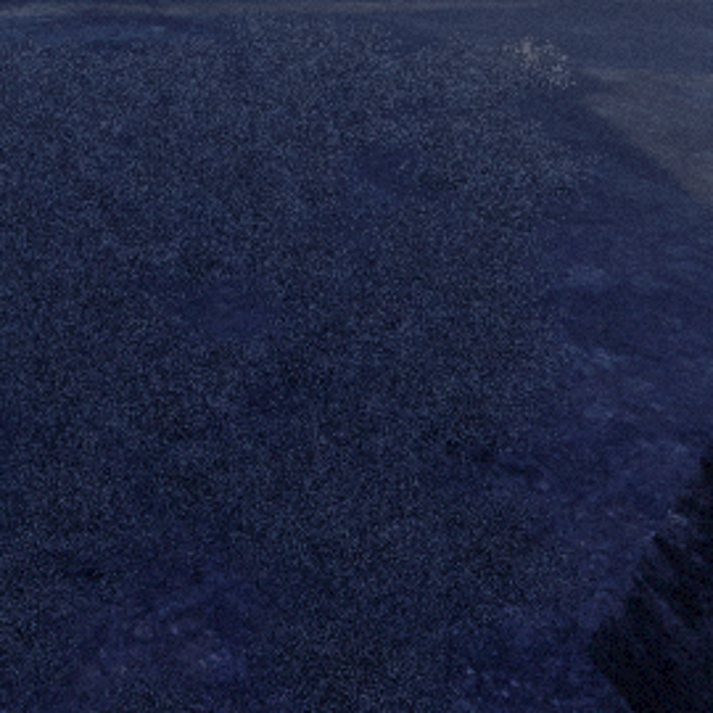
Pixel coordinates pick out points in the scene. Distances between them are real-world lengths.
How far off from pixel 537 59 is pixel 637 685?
36.9 feet

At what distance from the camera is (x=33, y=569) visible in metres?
4.85

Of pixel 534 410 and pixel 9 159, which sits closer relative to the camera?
pixel 534 410

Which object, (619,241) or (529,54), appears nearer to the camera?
(619,241)

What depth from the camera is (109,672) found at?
4.77m

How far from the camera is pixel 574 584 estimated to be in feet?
18.0

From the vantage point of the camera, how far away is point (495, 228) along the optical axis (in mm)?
9675

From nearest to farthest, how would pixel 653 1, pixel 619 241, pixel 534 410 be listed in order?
1. pixel 534 410
2. pixel 619 241
3. pixel 653 1

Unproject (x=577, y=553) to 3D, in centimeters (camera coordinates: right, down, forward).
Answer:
(144, 139, 627)

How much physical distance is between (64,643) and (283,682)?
133 centimetres

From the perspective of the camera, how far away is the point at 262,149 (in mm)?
10644

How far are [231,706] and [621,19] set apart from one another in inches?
670

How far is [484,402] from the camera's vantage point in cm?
721

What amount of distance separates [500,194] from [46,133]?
5632mm

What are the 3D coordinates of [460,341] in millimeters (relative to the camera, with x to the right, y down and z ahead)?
(792, -97, 7578)

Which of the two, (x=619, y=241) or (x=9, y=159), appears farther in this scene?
(x=619, y=241)

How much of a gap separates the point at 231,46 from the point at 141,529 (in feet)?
38.5

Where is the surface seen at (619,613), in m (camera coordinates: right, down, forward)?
(1.44, 1.51, 5.27)

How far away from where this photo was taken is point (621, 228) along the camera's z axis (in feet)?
35.0

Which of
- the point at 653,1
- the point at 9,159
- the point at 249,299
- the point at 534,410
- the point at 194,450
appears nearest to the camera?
the point at 194,450

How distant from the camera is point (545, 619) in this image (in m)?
5.74

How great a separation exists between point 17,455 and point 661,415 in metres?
5.28

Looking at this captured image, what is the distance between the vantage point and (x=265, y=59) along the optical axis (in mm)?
13981
